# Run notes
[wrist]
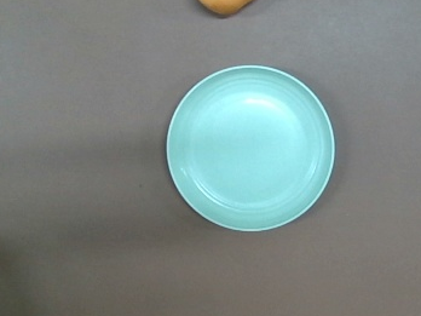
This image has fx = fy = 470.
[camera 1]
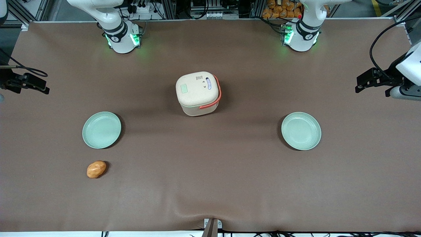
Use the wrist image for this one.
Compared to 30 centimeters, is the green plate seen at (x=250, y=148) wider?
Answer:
No.
